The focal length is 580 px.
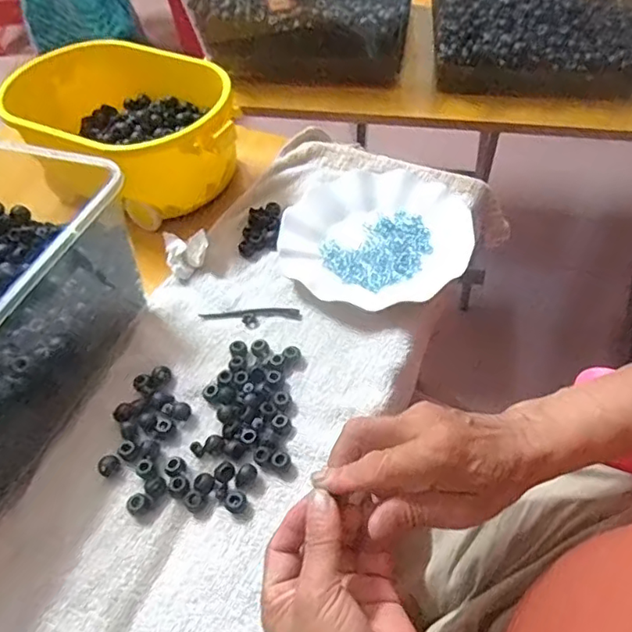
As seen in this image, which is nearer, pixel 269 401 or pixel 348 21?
pixel 269 401

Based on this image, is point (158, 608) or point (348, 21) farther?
point (348, 21)

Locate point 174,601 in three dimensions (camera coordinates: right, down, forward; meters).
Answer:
(-0.093, 0.191, 0.386)

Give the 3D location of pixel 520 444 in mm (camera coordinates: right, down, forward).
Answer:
(136, 86, 365)

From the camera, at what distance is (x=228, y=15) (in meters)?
0.737

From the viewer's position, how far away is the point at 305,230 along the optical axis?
0.581 metres

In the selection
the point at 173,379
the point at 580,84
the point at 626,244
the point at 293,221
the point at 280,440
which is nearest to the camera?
the point at 280,440

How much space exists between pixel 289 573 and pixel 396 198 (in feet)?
1.283

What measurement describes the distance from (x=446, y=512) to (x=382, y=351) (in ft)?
0.591

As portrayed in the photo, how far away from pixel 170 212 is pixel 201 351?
17.1 cm

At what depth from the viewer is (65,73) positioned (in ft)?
2.190

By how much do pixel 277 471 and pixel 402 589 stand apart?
15.8 cm

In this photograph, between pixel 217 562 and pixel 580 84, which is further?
pixel 580 84

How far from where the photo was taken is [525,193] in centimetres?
158.8

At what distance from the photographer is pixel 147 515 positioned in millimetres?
426

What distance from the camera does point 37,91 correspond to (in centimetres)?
66.9

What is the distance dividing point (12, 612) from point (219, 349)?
23.7 centimetres

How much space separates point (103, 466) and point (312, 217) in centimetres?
30.1

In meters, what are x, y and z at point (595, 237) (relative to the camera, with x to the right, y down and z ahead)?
(0.785, -0.220, 1.550)

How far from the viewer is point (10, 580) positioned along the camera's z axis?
1.341ft

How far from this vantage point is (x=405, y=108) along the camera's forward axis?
0.740m

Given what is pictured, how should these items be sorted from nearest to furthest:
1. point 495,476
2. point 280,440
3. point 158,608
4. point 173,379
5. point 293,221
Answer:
1. point 495,476
2. point 158,608
3. point 280,440
4. point 173,379
5. point 293,221

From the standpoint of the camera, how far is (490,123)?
2.400 feet
